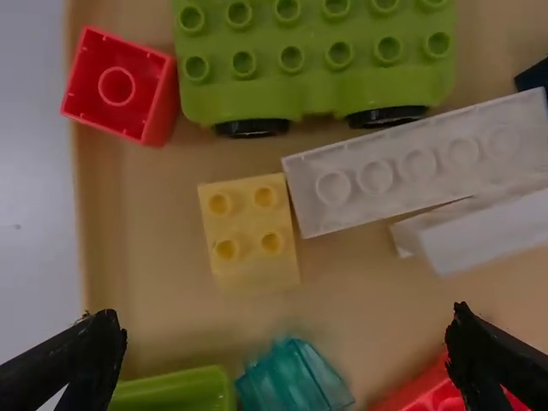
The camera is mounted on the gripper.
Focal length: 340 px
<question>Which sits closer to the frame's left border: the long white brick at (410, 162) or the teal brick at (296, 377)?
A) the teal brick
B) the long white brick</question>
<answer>A)</answer>
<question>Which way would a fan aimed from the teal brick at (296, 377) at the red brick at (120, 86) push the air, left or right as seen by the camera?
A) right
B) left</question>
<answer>B)</answer>
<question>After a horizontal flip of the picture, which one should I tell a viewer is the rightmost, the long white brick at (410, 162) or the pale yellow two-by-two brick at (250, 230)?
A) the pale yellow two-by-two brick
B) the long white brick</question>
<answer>A)</answer>
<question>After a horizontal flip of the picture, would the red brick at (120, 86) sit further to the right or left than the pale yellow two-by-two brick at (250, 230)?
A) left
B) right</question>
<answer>B)</answer>
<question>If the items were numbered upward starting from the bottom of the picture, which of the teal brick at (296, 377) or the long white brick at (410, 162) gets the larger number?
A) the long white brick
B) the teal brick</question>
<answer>A)</answer>
